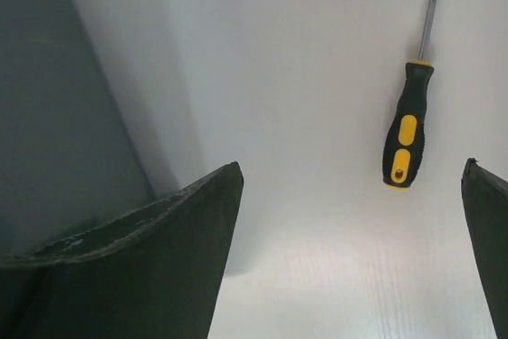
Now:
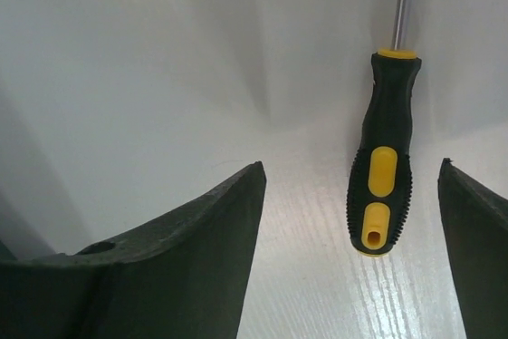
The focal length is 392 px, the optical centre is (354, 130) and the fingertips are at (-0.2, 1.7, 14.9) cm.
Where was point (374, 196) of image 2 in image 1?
[401, 144]
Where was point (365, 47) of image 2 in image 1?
[400, 61]
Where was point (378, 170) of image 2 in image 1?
[404, 129]
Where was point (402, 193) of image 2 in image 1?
[418, 146]
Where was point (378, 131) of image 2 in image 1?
[406, 106]
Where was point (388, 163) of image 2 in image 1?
[411, 125]
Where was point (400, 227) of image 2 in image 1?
[416, 170]
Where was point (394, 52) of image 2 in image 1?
[418, 60]
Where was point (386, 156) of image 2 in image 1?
[410, 120]
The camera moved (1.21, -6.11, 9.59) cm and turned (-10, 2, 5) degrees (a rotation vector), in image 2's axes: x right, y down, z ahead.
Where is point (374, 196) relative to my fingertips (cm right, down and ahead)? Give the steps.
Match in image 1: (401, 144)
Lens distortion: small
Corrected for the turn = (401, 144) rotated by (10, -2, -5) degrees = (386, 72)
Disparity in y = 72 - 196 = -124 px
Pixels from centre = 72 - 130 = -58 px
Depth = (focal length * move down - pixels from centre * move ahead) / disparity = (392 * (-6.11) - (-58) * 9.59) / (-124) = (-2395.12 - (-556.22)) / (-124) = -1838.9 / (-124) = 14.8 cm
Right of the camera = (x - centre x) * depth / focal length = (374 - 354) * 14.8 / 392 = 0.8 cm
Down from the camera = (y - centre y) * depth / focal length = (196 - 130) * 14.8 / 392 = 2.5 cm
Offset = (right, down, depth) - fingertips = (0.8, 2.5, 14.8) - (-0.2, 1.7, 14.9) = (1.0, 0.8, -0.1) cm
Between the fingers? yes
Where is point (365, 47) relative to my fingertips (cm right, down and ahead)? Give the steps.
Match in image 1: (400, 61)
Lens distortion: small
Corrected for the turn = (400, 61) rotated by (10, -2, -5) degrees = (379, -16)
Disparity in y = -16 - 47 = -63 px
Pixels from centre = -16 - 130 = -146 px
Depth = (focal length * move down - pixels from centre * move ahead) / disparity = (392 * (-6.11) - (-146) * 9.59) / (-63) = (-2395.12 - (-1400.14)) / (-63) = -994.98 / (-63) = 15.8 cm
Right of the camera = (x - centre x) * depth / focal length = (365 - 354) * 15.8 / 392 = 0.4 cm
Down from the camera = (y - centre y) * depth / focal length = (47 - 130) * 15.8 / 392 = -3.3 cm
Offset = (right, down, depth) - fingertips = (0.4, -3.3, 15.8) - (-0.2, 1.7, 14.9) = (0.6, -5.0, 0.9) cm
Between the fingers? no
